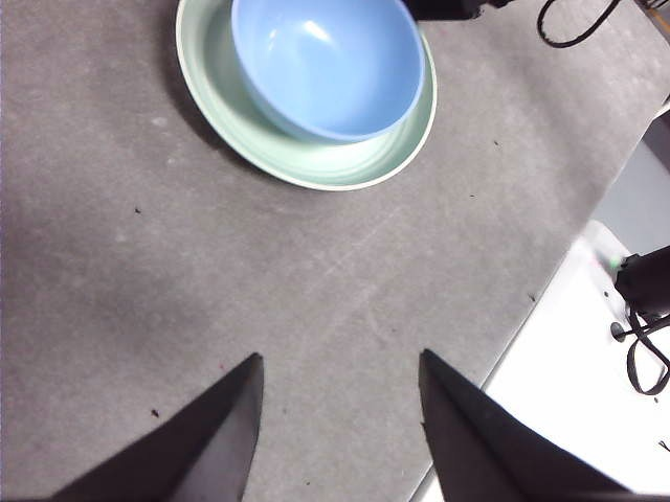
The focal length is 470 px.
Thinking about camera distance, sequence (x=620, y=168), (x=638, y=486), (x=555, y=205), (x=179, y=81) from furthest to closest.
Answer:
(x=620, y=168)
(x=555, y=205)
(x=638, y=486)
(x=179, y=81)

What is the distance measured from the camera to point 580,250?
19.06 inches

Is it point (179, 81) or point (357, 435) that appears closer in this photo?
point (357, 435)

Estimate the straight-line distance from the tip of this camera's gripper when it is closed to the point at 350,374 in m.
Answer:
0.21

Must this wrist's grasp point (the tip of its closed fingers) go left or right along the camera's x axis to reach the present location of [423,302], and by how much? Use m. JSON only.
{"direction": "right", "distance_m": 0.063}

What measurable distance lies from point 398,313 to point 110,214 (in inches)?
8.25

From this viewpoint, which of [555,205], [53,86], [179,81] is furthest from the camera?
[555,205]

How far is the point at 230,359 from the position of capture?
0.30 m

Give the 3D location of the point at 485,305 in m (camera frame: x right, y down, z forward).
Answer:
(0.120, 0.046, 0.403)

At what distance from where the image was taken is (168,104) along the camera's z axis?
0.34 m

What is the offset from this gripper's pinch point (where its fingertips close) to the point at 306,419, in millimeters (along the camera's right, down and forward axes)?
(-24, 77, 180)

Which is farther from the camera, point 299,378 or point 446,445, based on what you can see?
point 299,378

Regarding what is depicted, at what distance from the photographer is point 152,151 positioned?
1.051 feet

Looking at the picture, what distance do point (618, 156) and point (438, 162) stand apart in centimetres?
28.4

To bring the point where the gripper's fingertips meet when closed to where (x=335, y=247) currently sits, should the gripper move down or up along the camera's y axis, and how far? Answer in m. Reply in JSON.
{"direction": "up", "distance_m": 0.033}

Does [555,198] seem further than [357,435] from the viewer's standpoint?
Yes

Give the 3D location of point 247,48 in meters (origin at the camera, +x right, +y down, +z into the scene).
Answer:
(-0.072, -0.155, 0.363)

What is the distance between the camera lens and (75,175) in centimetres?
29.3

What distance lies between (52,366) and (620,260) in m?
0.52

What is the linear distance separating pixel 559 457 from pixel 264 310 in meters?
0.26

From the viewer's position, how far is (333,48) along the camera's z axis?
15.91 inches

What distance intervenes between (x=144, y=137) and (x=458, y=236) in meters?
0.26

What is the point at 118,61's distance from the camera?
1.093 ft

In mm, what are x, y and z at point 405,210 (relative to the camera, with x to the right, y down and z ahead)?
(53, -35, 403)

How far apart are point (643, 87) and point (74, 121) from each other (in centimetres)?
71.9

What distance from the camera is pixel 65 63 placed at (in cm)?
31.6

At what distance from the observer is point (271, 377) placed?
0.994 ft
